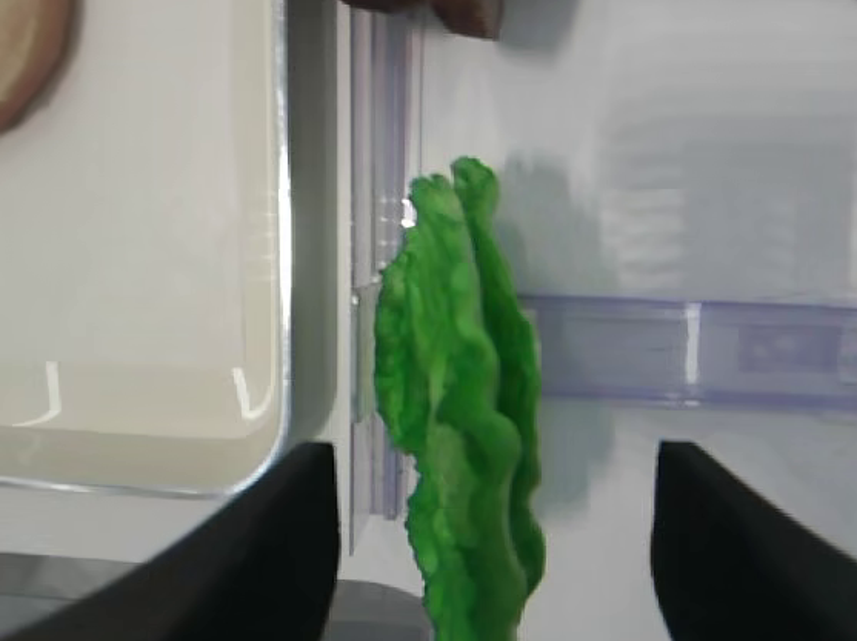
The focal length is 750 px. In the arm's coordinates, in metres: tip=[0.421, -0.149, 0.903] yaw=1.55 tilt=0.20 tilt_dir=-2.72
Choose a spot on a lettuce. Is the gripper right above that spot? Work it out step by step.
Lettuce: pixel (462, 500)
Going straight down, the gripper lands at: (507, 425)
Offset right in the picture ≈ -0.008 m
Offset up in the picture ≈ -0.013 m
Picture right, in the arm's axes = (cos(yaw), sin(yaw)) = (cos(1.55), sin(1.55)) = (0.021, 1.000)
Picture up, in the arm's axes = (-sin(yaw), cos(yaw)) = (-1.000, 0.021)
Move = offset right × picture right + offset up × picture up = -0.008 × (0.021, 1.000) + (-0.013) × (-1.000, 0.021) = (0.013, -0.008) m
Target = tip + move = (0.421, -0.149) + (0.013, -0.008) = (0.434, -0.157) m
Length of the move = √(0.013² + (-0.008)²) = 0.015 m
Lined up (within 0.02 m)? 0.015 < 0.02, so yes
